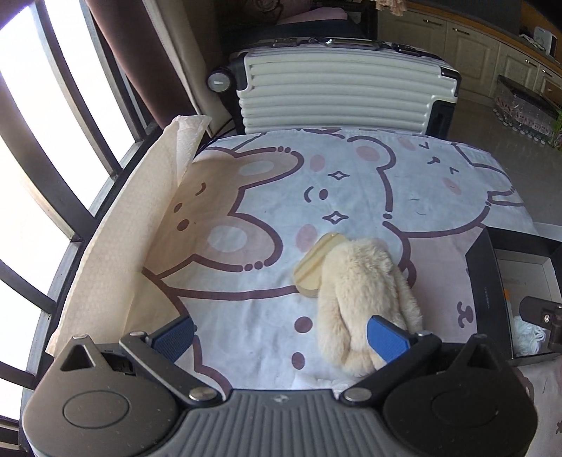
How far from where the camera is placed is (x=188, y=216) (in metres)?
0.438

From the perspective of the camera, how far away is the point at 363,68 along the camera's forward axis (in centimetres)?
39.5

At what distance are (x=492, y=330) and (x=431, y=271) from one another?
0.407 feet

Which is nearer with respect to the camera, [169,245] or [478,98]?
[169,245]

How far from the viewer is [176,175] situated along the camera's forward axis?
17.51 inches

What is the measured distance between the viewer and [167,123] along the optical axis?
0.484 meters

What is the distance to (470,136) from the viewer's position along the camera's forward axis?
80.0 cm

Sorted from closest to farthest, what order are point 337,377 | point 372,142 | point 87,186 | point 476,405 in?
point 476,405, point 337,377, point 87,186, point 372,142

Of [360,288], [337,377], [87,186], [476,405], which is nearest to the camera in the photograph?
[476,405]

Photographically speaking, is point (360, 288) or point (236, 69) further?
point (236, 69)

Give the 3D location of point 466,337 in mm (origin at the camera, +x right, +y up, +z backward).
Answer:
(241, -103, -265)

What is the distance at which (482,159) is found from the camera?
1.462 feet

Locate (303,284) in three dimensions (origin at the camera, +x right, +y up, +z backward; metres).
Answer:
(0.028, -0.032, -0.314)

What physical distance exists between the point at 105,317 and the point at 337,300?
0.276 m

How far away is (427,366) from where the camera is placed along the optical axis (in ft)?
0.255

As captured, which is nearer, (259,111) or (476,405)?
(476,405)

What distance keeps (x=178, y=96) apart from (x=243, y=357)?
50.2 centimetres

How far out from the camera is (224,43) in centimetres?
57.5

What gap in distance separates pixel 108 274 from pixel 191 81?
40.0cm

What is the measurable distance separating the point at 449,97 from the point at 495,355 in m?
0.585

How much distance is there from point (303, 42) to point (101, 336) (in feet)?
2.135

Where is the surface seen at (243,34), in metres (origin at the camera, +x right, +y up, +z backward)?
(-0.106, 0.640, -0.546)

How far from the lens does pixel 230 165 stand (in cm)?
49.7
